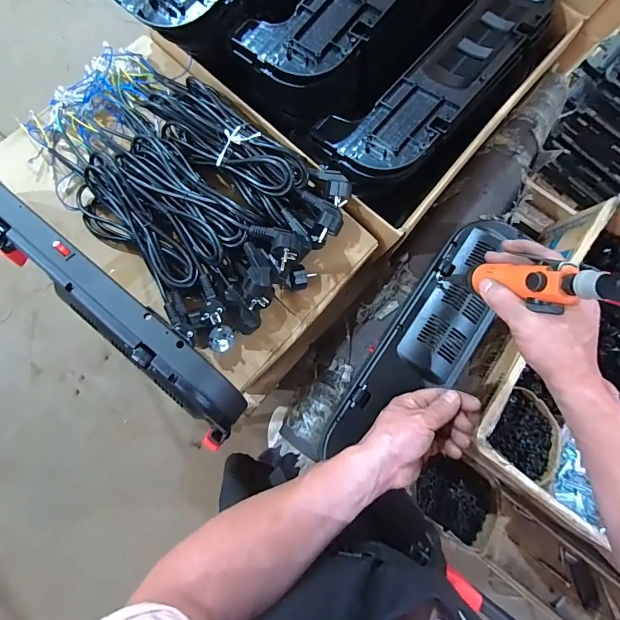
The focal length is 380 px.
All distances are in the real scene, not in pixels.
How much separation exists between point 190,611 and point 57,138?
25.39 inches

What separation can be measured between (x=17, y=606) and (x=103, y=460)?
0.493m

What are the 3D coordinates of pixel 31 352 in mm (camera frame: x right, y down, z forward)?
(-1055, 148, 1406)

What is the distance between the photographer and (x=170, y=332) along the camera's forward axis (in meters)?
0.436

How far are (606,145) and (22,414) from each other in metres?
2.440

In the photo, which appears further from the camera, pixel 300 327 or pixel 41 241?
pixel 300 327

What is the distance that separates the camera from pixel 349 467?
47.0 centimetres

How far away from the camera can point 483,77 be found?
22.60 inches

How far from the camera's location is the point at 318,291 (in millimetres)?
569

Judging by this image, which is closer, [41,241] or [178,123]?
[41,241]

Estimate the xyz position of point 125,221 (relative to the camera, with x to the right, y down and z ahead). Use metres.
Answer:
(-0.272, -0.133, 0.526)

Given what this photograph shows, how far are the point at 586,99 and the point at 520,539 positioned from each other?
129.8cm

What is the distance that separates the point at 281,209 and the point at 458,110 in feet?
1.065

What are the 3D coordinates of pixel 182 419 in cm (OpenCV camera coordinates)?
(-49.7, 40.4, 150.4)

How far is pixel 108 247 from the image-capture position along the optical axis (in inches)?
21.76

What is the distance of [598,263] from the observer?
775 mm

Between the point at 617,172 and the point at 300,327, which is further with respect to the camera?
the point at 617,172

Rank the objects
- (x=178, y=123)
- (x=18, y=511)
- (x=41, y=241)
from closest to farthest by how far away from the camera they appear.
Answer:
(x=41, y=241) < (x=178, y=123) < (x=18, y=511)

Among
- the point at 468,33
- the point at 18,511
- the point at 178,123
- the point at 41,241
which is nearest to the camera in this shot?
the point at 41,241

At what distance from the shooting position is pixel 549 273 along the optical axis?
1.237 ft

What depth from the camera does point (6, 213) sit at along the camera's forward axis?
423 mm

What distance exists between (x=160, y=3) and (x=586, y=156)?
64.98 inches

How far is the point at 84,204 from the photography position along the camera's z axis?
1.792 feet
